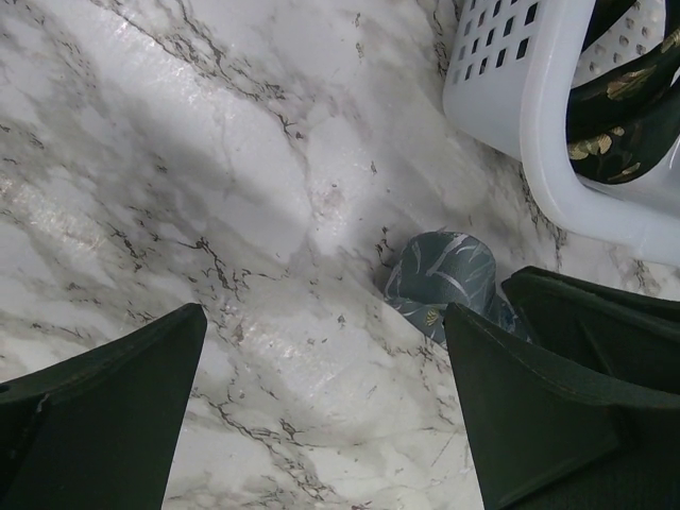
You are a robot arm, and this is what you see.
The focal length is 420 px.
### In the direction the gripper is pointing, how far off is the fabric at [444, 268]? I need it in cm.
3.5

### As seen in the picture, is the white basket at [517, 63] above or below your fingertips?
above

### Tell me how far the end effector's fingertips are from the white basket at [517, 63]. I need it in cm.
10.6

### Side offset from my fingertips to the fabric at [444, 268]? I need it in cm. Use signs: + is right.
5.2

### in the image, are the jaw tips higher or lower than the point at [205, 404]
higher

